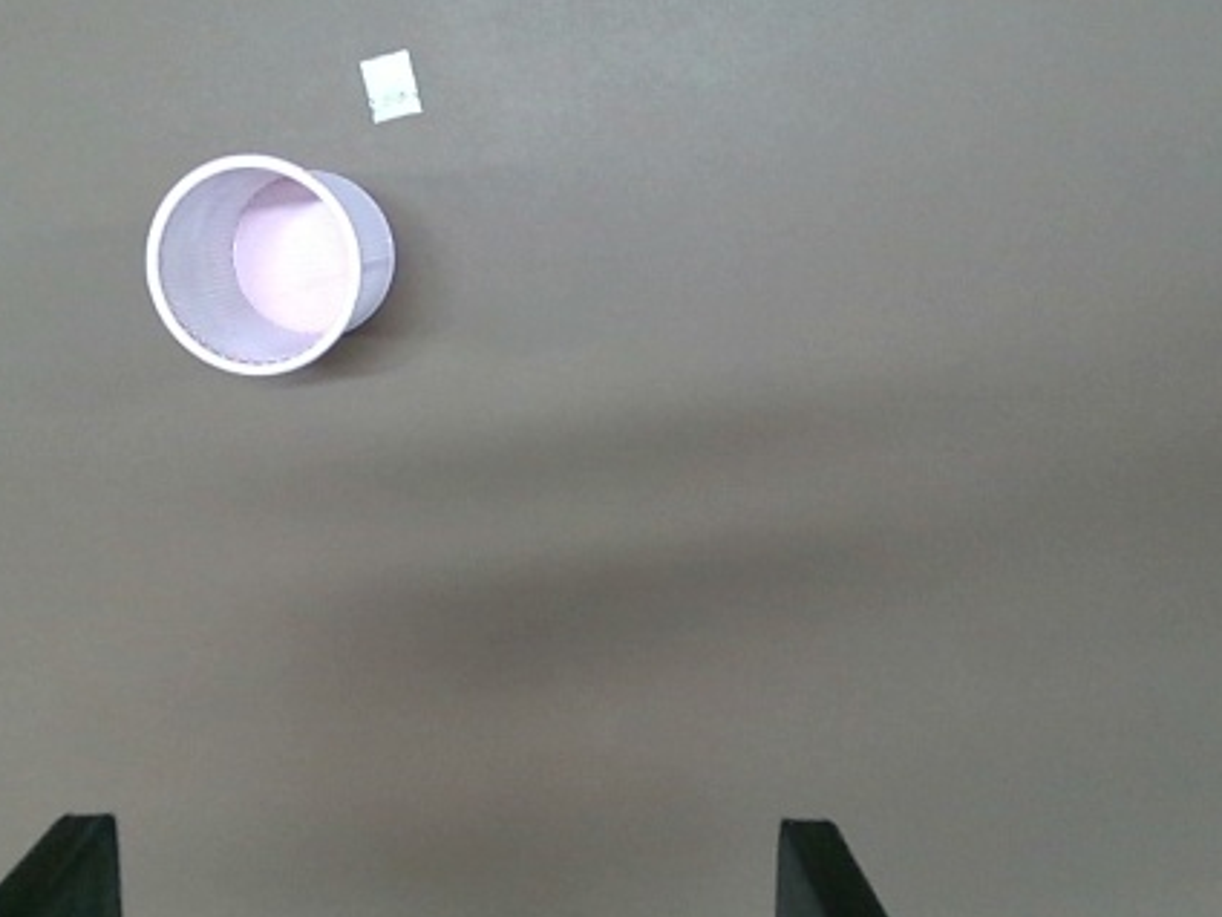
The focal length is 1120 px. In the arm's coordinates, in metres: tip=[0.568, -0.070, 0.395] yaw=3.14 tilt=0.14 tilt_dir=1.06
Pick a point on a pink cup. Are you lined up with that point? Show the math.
Pink cup: at (260, 263)
Spot straight below the gripper: (557, 374)
Offset right in the picture ≈ -0.146 m
Offset up in the picture ≈ 0.058 m
Picture right, in the arm's axes = (cos(yaw), sin(yaw)) = (cos(3.14), sin(3.14)) = (-1.000, 0.002)
Picture up, in the arm's axes = (-sin(yaw), cos(yaw)) = (-0.002, -1.000)
Move = offset right × picture right + offset up × picture up = -0.146 × (-1.000, 0.002) + 0.058 × (-0.002, -1.000) = (0.146, -0.058) m
Target = tip + move = (0.568, -0.070) + (0.146, -0.058) = (0.714, -0.128) m
Distance to move = √(0.146² + (-0.058)²) = 0.157 m
Lined up (within 0.02 m)? 0.157 ≥ 0.02, so no
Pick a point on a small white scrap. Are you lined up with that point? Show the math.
Small white scrap: at (393, 82)
Spot straight below the gripper: (557, 374)
Offset right in the picture ≈ -0.077 m
Offset up in the picture ≈ 0.144 m
Picture right, in the arm's axes = (cos(yaw), sin(yaw)) = (cos(3.14), sin(3.14)) = (-1.000, 0.002)
Picture up, in the arm's axes = (-sin(yaw), cos(yaw)) = (-0.002, -1.000)
Move = offset right × picture right + offset up × picture up = -0.077 × (-1.000, 0.002) + 0.144 × (-0.002, -1.000) = (0.077, -0.144) m
Target = tip + move = (0.568, -0.070) + (0.077, -0.144) = (0.645, -0.214) m
Distance to move = √(0.077² + (-0.144)²) = 0.163 m
Lined up (within 0.02 m)? 0.163 ≥ 0.02, so no
